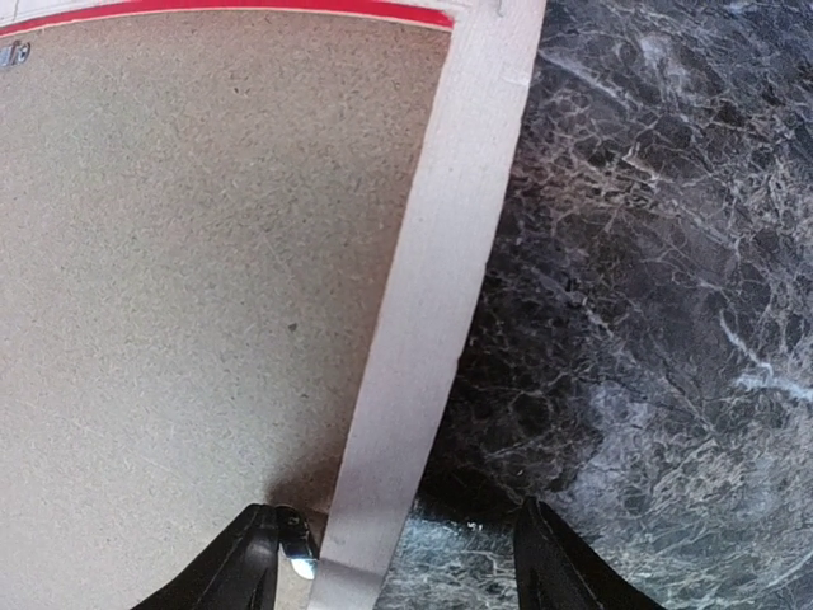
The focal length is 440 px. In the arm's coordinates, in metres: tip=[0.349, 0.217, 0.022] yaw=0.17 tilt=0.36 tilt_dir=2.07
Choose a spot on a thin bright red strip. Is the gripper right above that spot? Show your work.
Thin bright red strip: pixel (416, 15)
Where the gripper would land: (397, 524)
Gap right in the picture ≈ 0.006 m
Gap up in the picture ≈ 0.117 m
Picture right, in the arm's axes = (cos(yaw), sin(yaw)) = (cos(0.17), sin(0.17)) = (0.986, 0.169)
Picture up, in the arm's axes = (-sin(yaw), cos(yaw)) = (-0.169, 0.986)
Move = gap right × picture right + gap up × picture up = 0.006 × (0.986, 0.169) + 0.117 × (-0.169, 0.986) = (-0.014, 0.116) m
Target = tip + move = (0.349, 0.217) + (-0.014, 0.116) = (0.335, 0.333) m
Length of the move = √((-0.014)² + 0.116²) = 0.117 m
Lined up (within 0.02 m)? 0.117 ≥ 0.02, so no
